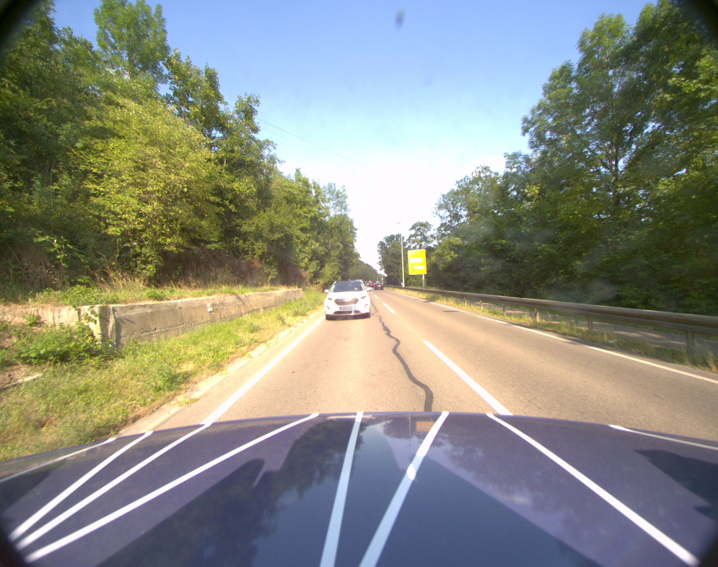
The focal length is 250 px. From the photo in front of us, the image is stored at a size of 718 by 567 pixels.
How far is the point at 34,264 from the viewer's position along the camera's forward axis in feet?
18.5

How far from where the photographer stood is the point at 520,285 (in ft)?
52.4

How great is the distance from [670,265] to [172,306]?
14.0 metres

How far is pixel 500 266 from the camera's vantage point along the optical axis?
17.6m

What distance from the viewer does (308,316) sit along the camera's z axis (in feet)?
41.6

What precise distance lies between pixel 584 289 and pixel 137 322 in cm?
1534

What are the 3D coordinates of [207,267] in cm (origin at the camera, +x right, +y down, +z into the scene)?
(-726, -87, 1200)

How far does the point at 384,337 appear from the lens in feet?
24.5

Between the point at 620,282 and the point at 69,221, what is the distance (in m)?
18.0

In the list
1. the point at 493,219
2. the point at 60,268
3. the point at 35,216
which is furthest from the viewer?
the point at 493,219

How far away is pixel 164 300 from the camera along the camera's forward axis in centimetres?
685

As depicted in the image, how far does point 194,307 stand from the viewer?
7352 millimetres

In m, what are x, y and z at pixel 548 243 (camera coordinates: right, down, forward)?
(9.35, -2.14, 12.53)

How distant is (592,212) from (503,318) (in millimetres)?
5010

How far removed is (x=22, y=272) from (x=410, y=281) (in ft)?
167

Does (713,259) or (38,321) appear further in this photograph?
(713,259)

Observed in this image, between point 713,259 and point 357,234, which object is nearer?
point 713,259

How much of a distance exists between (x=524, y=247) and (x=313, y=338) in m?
11.9

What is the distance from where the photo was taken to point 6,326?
4.11 m

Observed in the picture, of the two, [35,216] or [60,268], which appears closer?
[60,268]

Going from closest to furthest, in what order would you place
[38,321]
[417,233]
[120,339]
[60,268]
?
[38,321]
[120,339]
[60,268]
[417,233]

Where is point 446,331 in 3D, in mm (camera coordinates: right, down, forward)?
(2738, 1447, 8062)

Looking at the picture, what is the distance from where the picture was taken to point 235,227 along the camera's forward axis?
16.2 meters
